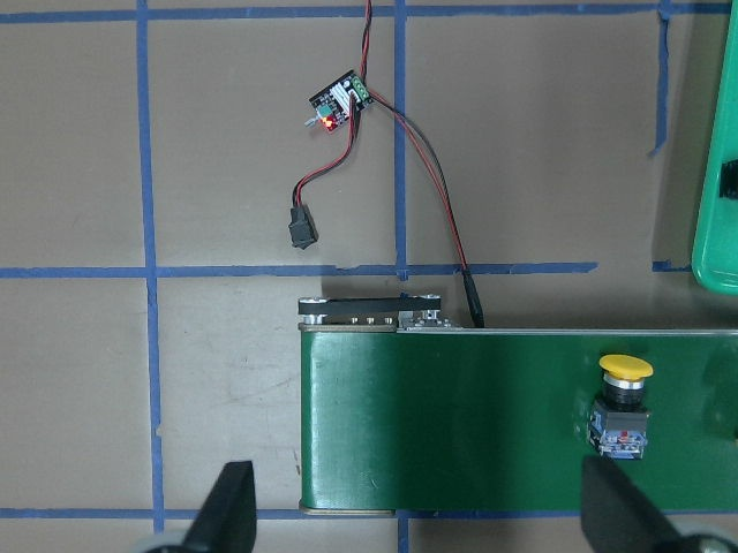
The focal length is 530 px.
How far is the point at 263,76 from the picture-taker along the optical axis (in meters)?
0.505

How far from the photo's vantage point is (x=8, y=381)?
1.724 feet

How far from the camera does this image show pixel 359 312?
454 mm

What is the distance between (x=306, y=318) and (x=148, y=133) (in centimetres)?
24.3

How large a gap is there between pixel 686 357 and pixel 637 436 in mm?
78

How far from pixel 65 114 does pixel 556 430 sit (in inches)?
21.01

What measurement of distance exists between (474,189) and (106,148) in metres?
0.354

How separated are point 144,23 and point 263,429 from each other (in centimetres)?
40.5

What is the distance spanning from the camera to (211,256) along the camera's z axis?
0.516 m

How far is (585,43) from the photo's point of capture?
1.633 feet

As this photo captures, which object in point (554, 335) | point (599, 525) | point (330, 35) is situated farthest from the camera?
point (330, 35)

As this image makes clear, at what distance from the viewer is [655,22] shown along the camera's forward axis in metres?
0.495

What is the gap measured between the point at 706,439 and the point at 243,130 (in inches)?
19.29

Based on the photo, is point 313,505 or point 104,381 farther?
point 104,381

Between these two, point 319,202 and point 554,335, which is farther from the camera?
point 319,202

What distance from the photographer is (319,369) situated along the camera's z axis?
44.1 centimetres

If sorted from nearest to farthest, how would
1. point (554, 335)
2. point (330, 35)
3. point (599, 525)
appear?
point (599, 525) < point (554, 335) < point (330, 35)

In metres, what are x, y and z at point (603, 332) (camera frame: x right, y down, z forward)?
(0.191, 0.047, 0.443)

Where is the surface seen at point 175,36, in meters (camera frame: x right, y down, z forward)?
(-0.187, -0.226, 0.503)

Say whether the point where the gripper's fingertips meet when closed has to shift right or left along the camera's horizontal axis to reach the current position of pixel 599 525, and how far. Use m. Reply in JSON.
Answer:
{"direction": "right", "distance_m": 0.045}

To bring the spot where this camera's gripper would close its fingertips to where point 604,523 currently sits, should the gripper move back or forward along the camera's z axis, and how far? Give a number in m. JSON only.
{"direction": "back", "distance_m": 0.030}

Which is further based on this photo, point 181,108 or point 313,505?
point 181,108

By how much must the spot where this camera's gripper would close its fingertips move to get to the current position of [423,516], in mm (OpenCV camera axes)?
(37, 180, 365)

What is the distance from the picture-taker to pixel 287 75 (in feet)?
1.654

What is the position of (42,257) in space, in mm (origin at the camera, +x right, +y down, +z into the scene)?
(-323, -18, 518)

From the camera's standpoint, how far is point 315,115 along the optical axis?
506mm

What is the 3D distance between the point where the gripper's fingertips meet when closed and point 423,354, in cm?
28.1
